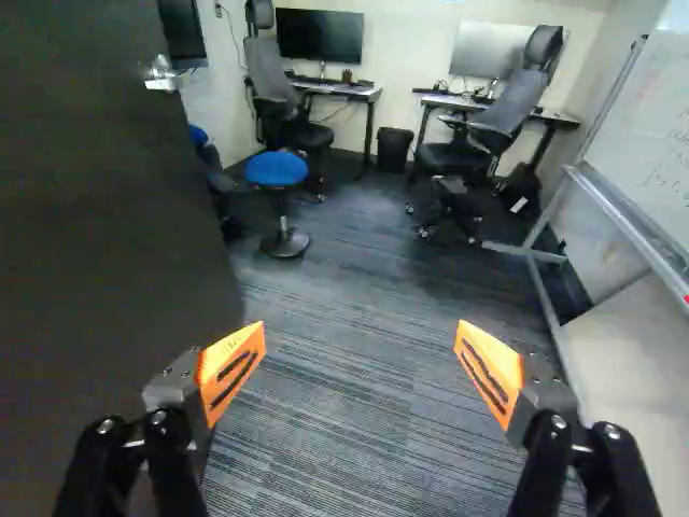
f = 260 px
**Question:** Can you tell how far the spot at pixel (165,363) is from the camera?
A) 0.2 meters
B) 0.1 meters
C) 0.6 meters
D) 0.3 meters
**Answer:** C

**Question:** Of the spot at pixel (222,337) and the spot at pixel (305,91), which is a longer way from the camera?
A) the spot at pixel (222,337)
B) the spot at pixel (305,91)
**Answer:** B

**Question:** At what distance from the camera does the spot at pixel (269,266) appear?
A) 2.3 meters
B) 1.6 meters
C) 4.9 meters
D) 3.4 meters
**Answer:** B

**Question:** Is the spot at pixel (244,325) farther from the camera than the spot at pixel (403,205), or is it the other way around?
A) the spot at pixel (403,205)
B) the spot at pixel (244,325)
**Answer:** A

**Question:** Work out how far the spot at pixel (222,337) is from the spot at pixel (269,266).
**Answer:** 0.6 meters

